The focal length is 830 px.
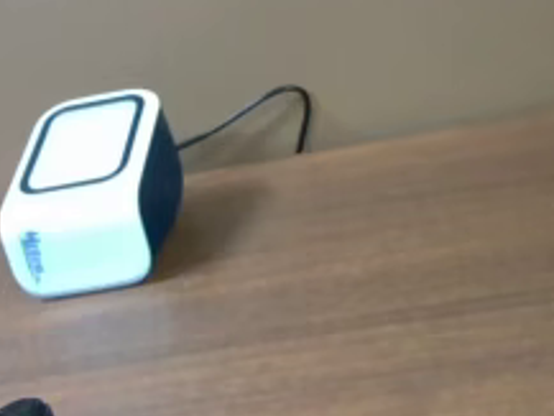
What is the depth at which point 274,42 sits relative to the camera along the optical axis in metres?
0.623

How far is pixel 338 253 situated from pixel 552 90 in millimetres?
226

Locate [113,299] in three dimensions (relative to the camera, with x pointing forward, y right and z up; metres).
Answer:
(0.541, -0.094, -0.054)

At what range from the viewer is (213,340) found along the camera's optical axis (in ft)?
1.540

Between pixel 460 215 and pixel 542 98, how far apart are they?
0.528ft

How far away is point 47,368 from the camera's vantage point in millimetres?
495

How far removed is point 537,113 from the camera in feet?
2.000

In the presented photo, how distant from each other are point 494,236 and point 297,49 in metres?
0.230

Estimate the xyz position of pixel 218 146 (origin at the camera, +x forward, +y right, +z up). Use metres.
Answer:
(0.677, -0.042, 0.049)

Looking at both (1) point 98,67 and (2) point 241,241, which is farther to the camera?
(1) point 98,67

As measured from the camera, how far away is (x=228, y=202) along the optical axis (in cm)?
61.7

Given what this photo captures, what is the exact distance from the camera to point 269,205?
0.593 meters

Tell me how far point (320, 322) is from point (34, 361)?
165 millimetres

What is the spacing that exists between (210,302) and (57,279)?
10.7 centimetres

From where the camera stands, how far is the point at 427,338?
412mm

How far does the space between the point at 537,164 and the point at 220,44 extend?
0.252m

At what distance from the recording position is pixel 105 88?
0.669 meters

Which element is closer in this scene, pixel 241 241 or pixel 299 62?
pixel 241 241

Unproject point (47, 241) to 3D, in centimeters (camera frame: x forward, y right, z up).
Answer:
(54.2, -13.3, -1.8)

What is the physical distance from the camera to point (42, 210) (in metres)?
0.541
